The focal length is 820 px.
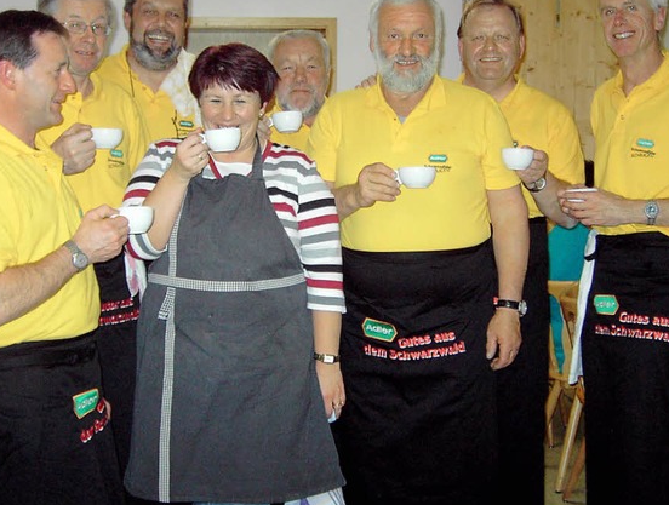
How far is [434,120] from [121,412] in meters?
1.38

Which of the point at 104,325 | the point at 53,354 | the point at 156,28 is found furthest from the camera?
the point at 156,28

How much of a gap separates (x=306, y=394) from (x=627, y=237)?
1224mm

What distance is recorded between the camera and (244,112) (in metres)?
2.16

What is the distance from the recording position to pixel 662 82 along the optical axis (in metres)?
2.69

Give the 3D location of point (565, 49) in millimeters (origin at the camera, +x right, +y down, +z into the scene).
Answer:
(1814, -1601, 6479)

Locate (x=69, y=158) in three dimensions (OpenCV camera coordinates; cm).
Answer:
(-74, -26, 228)

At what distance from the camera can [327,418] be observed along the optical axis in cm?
225

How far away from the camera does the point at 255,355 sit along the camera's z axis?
212 centimetres

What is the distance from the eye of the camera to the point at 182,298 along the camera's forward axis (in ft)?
6.89

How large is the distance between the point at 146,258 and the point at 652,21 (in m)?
1.81

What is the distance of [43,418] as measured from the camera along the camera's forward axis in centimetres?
193

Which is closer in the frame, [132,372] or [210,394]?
[210,394]

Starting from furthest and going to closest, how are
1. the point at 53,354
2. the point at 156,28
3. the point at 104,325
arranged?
the point at 156,28 > the point at 104,325 > the point at 53,354

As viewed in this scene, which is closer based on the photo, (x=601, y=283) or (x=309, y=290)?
(x=309, y=290)

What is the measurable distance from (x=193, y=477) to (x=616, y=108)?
1841 millimetres

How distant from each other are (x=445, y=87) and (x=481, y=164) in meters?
0.28

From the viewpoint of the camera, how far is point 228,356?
2.10 m

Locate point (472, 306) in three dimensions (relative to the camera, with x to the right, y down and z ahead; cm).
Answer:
(44, 17, 262)

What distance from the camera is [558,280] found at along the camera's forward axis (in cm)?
452

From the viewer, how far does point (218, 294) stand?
2.10m

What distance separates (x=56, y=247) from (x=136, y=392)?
1.46 feet

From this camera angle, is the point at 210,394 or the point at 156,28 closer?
the point at 210,394
